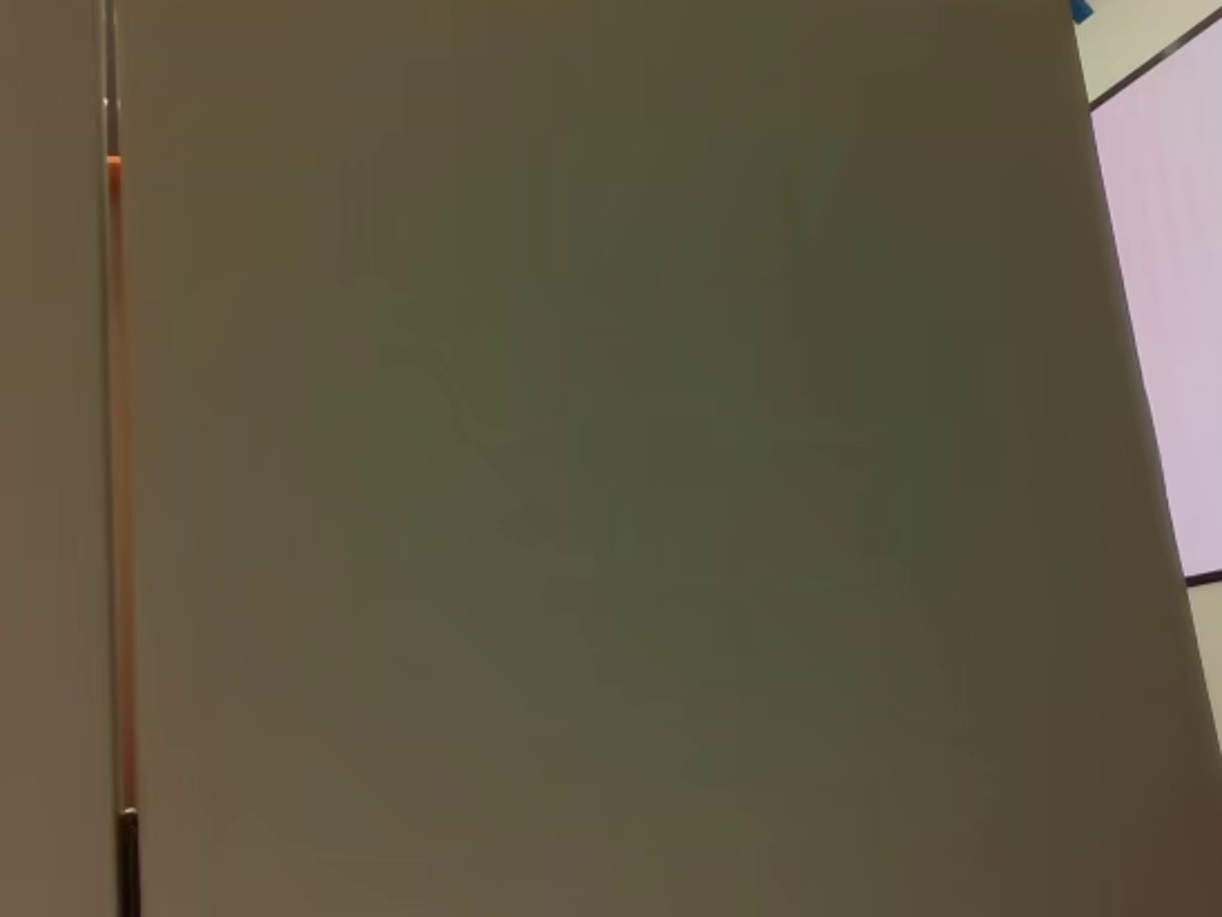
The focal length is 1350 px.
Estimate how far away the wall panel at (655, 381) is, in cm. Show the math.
Physical size ≈ 36.0 cm
Opposite edges: (132, 381), (1138, 381)
Size in pixels = 1138 − 132 = 1006 px
Distance = focal length × physical size / size in pixels = 1350 × 36.0 / 1006 = 48.3 cm
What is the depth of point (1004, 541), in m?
0.502
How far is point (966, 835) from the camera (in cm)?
48.2
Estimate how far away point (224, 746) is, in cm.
40.6
